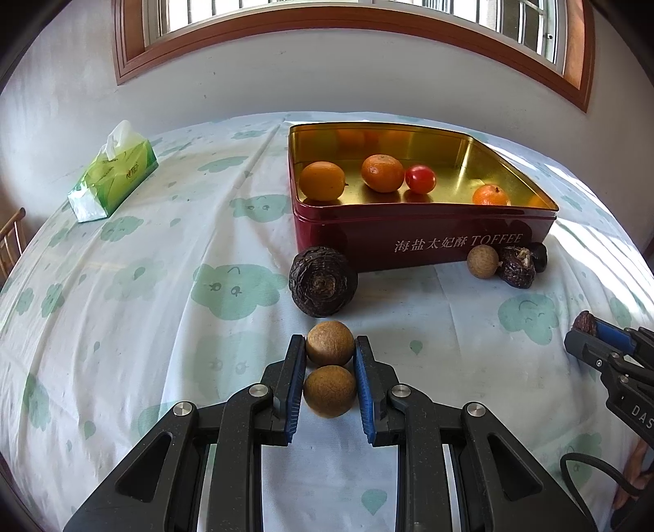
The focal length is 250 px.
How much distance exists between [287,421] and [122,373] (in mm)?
124

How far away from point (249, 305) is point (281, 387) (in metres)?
0.076

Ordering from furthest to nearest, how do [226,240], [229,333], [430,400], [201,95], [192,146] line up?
[201,95], [192,146], [226,240], [229,333], [430,400]

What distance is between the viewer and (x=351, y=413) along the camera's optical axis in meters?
0.107

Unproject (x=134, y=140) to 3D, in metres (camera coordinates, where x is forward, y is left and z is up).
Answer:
(0.242, 0.283, 0.198)

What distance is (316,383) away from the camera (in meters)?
0.100

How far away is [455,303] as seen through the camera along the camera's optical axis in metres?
0.148

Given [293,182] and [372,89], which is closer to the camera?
[293,182]

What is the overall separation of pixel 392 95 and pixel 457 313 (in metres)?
0.610

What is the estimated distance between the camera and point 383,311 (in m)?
0.145

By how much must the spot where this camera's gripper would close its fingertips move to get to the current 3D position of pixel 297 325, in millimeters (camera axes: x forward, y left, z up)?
(8, 17, 8)

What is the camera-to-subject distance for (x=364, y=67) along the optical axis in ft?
1.492

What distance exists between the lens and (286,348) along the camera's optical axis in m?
0.130

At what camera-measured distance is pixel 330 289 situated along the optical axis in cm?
13.1

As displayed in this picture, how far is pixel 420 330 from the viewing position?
0.447 feet

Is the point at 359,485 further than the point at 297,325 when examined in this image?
No

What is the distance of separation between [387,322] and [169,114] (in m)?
0.824

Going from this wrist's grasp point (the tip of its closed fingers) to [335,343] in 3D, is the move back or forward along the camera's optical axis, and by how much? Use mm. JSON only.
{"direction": "back", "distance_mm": 21}

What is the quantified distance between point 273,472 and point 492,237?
0.201 metres

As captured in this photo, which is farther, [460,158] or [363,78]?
[363,78]

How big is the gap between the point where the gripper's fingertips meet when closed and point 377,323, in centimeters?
3.0

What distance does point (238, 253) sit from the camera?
0.578 feet

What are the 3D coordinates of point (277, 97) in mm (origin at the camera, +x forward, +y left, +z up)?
(522, 134, 467)

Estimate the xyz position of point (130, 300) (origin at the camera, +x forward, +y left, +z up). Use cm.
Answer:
(14.6, 15.0, -1.8)

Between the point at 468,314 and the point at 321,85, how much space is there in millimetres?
627

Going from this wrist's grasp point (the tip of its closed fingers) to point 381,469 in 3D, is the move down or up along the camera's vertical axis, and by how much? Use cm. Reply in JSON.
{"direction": "down", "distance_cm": 5.2}

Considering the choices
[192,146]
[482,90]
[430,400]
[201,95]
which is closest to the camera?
[430,400]
